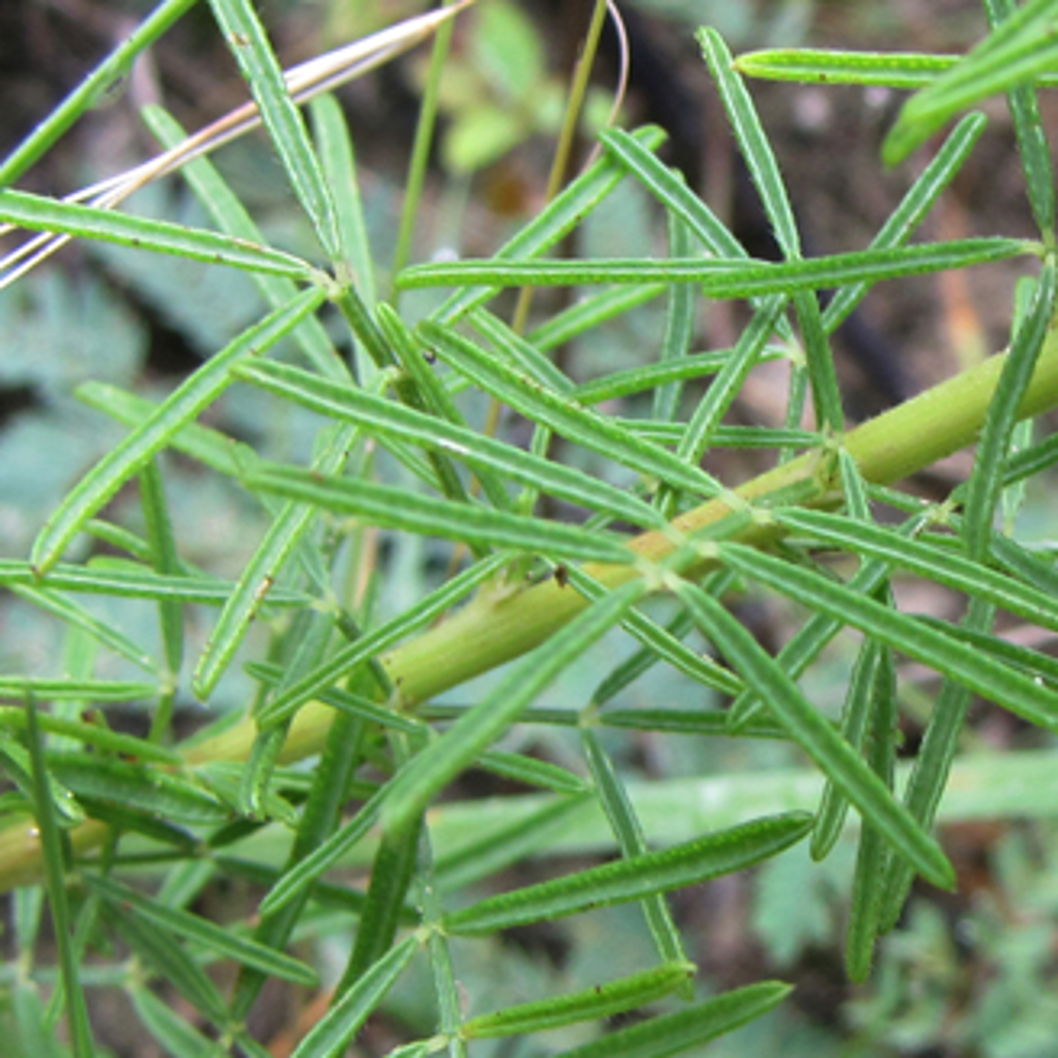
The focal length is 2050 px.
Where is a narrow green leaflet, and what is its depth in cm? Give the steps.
Position in the image: (733, 269)
Endpoints: (404, 282), (1037, 249)
Size in the image = sqrt((1037 - 404)^2 + (282 - 249)^2) = 634 px
Actual size ≈ 3.1 cm
Distance = focal length * actual size / size in the image = 2050 * 3.1 / 634 = 10.0 cm
